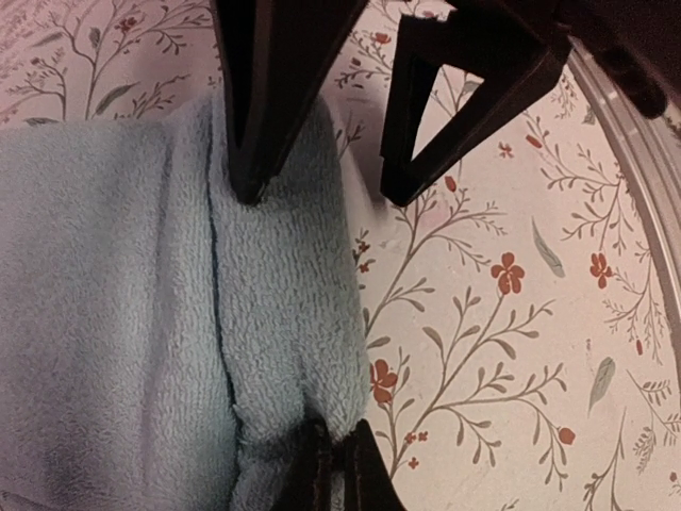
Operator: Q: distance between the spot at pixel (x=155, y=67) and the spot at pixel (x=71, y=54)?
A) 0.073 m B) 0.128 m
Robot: A
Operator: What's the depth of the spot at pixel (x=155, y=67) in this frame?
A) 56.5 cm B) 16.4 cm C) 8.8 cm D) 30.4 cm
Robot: B
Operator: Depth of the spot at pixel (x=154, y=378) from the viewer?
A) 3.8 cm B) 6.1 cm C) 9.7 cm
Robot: C
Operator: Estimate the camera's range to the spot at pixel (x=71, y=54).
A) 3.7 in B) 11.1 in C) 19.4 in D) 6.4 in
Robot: D
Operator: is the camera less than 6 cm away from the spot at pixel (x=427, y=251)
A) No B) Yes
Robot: A
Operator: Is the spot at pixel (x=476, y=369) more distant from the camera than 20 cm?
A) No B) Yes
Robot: A
